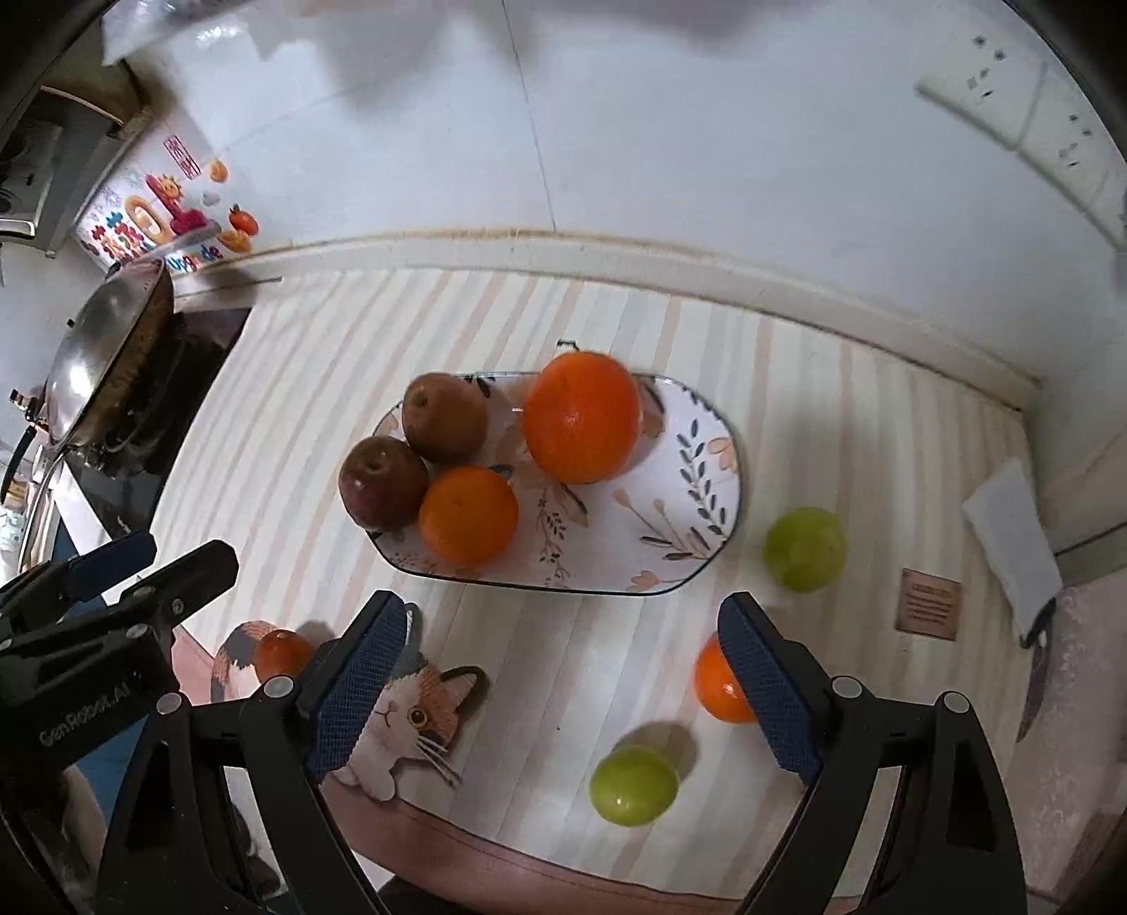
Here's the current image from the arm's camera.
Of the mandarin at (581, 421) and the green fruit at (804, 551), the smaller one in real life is the green fruit.
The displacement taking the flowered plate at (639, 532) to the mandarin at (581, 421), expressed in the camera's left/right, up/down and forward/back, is 1.6in left, 2.7in up and 1.6in back.
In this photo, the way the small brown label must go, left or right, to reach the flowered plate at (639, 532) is left.
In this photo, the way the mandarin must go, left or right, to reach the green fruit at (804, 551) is right.
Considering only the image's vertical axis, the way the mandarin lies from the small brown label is up.
